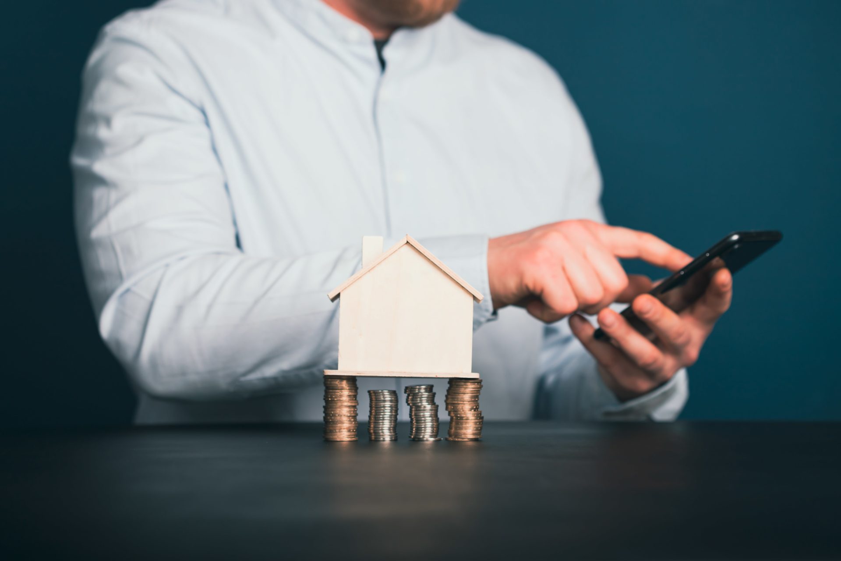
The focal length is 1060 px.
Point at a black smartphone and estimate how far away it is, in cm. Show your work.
Location: (704, 271)
Edge pixels: (599, 339), (775, 229)
Apparent span = √((775 − 599)² + (339 − 229)²) = 208 px
True span ≈ 15.1 cm
Distance = focal length × true span / apparent span = 1060 × 15.1 / 208 = 77.0 cm
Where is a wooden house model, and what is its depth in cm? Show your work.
Location: (404, 316)
Edge pixels: (350, 278), (478, 375)
Apparent span = √((478 − 350)² + (375 − 278)²) = 161 px
True span ≈ 10.1 cm
Distance = focal length × true span / apparent span = 1060 × 10.1 / 161 = 66.5 cm
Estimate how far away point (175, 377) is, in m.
0.88
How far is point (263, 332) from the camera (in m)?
0.83
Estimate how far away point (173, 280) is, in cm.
87.5
